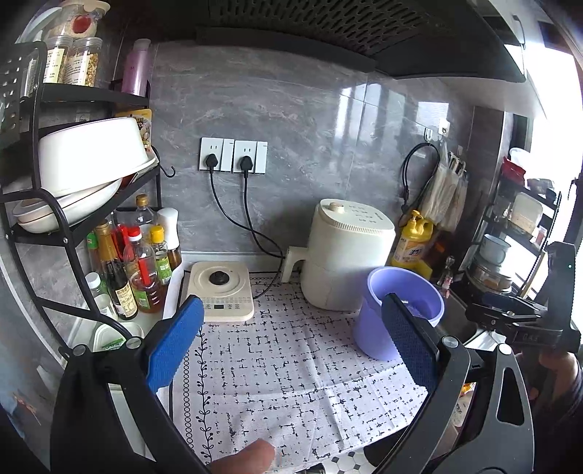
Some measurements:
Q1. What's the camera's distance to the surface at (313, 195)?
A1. The surface at (313, 195) sits about 26.0in away.

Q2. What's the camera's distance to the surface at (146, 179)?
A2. The surface at (146, 179) sits about 15.9in away.

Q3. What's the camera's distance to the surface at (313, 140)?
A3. The surface at (313, 140) sits about 23.0in away.

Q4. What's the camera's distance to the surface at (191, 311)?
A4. The surface at (191, 311) sits about 4.0in away.

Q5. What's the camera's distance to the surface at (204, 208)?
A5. The surface at (204, 208) sits about 23.4in away.

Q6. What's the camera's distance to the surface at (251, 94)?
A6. The surface at (251, 94) sits about 19.1in away.

